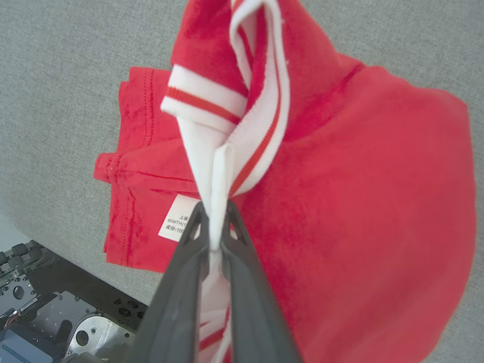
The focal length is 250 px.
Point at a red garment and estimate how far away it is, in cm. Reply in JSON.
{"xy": [356, 202], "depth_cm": 16.2}
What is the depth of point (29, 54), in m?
0.21
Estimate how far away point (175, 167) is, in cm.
17.2
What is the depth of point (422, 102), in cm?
16.0
